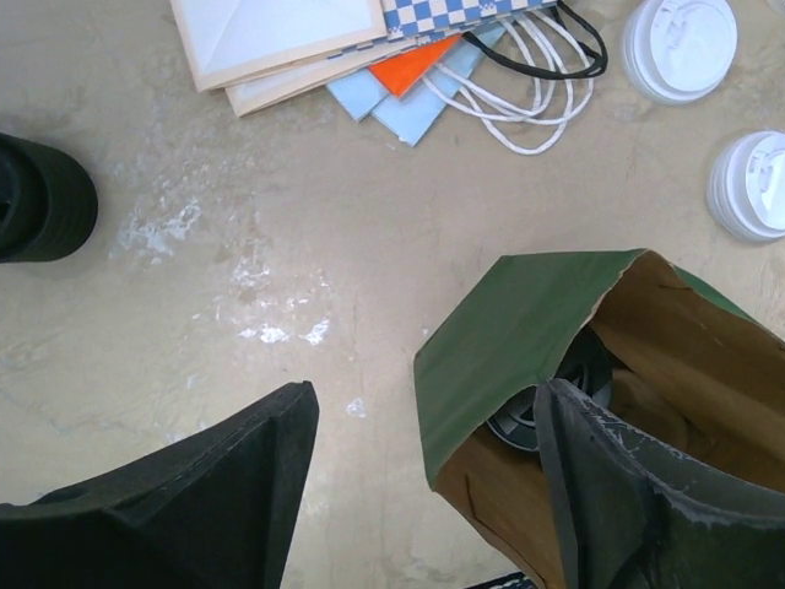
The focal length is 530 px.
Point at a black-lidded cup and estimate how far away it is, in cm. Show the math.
Position in the image: (12, 195)
Endpoints: (12, 136), (12, 260)
Size in pixels = 260 − 136 = 124 px
True size ≈ 8.2 cm
Distance from the camera = focal length × true size / size in pixels = 530 × 8.2 / 124 = 35.0 cm
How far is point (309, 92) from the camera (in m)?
0.413
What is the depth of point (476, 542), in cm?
45.1
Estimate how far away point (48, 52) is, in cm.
39.4
